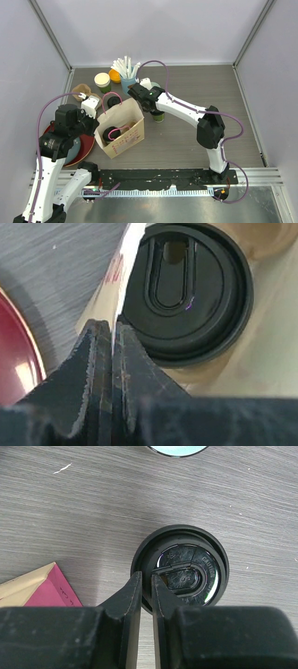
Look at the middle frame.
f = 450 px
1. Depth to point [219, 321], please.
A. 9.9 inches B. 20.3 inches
A. 9.9 inches
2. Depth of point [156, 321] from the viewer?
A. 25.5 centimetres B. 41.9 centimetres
A. 25.5 centimetres
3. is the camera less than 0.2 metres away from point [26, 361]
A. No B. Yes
A. No
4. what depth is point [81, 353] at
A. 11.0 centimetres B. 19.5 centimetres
A. 11.0 centimetres
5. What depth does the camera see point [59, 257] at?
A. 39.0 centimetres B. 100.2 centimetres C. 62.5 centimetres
A. 39.0 centimetres
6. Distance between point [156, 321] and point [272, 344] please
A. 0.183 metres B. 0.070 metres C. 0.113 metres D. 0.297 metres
B. 0.070 metres
